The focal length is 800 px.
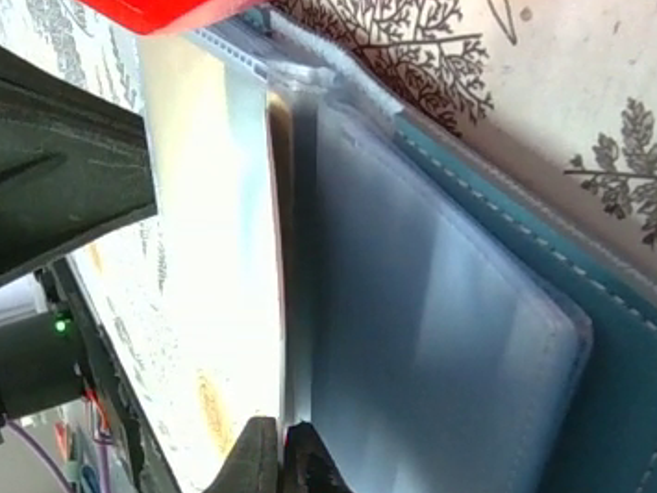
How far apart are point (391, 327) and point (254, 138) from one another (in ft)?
0.15

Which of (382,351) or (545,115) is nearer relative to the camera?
(545,115)

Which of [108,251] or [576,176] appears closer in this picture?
[576,176]

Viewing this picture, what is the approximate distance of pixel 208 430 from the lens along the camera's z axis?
11.96 inches

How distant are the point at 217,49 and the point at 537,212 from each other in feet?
0.24

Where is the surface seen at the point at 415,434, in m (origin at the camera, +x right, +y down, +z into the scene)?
(0.014, 0.030, 0.126)

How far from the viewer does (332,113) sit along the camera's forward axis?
12.9 cm

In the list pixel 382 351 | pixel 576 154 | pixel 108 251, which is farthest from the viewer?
pixel 108 251

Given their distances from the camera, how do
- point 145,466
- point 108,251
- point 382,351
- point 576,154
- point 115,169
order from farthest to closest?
point 145,466
point 108,251
point 115,169
point 382,351
point 576,154

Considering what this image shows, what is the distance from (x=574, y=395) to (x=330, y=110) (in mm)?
58

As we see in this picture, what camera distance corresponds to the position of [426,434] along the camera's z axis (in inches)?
4.84

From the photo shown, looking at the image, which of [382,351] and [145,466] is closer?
[382,351]

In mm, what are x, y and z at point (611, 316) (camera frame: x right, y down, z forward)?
(32, 8, 91)

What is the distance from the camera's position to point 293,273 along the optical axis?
14.6 cm

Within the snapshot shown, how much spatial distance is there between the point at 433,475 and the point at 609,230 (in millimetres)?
49

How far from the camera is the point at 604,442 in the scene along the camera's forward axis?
9.6 cm

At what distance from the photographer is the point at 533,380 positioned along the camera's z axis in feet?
0.32

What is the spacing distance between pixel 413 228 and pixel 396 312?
0.60 inches

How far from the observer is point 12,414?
1.592 feet

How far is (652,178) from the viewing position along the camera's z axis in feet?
0.29

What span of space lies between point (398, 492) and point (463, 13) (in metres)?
0.08

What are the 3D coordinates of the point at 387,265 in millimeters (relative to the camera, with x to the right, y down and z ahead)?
(9, 3, 123)

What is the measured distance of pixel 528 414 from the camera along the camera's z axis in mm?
100
